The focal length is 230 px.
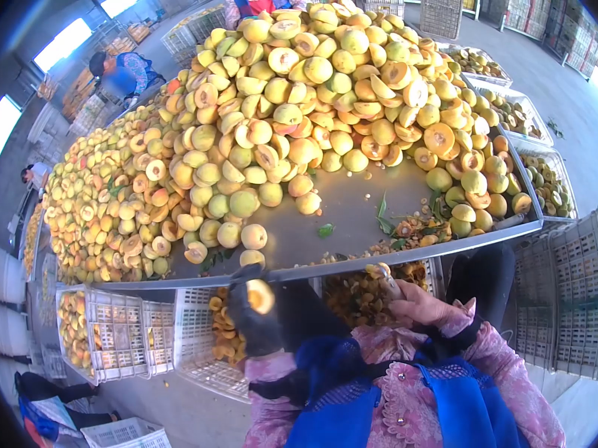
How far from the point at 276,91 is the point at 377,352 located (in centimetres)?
55.2

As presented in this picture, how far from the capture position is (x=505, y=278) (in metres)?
0.319

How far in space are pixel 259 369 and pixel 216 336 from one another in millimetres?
689

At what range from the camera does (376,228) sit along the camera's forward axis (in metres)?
0.479

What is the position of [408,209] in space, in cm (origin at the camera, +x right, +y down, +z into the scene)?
(24.2, -3.3, 47.0)

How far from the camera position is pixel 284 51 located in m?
0.391

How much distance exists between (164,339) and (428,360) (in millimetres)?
999

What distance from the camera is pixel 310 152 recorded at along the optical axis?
503 mm

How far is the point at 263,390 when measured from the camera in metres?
0.302

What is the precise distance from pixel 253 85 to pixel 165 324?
0.985 metres

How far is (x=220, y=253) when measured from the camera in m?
0.561

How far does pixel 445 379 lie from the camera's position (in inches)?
7.09

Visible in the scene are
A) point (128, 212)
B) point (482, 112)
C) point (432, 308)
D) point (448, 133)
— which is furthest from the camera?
point (128, 212)

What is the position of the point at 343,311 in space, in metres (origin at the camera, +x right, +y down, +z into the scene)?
(0.127, 0.255, 0.621)

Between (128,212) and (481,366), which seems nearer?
(481,366)

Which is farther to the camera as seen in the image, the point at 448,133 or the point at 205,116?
the point at 205,116

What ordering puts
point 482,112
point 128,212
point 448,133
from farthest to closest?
point 128,212
point 482,112
point 448,133

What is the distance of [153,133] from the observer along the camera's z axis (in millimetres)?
596

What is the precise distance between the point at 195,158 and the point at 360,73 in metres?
0.429

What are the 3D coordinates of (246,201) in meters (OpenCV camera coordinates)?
(-0.123, -0.053, 0.528)

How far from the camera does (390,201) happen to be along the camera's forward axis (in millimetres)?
493

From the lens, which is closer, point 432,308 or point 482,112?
point 432,308

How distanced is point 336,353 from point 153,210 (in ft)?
2.125
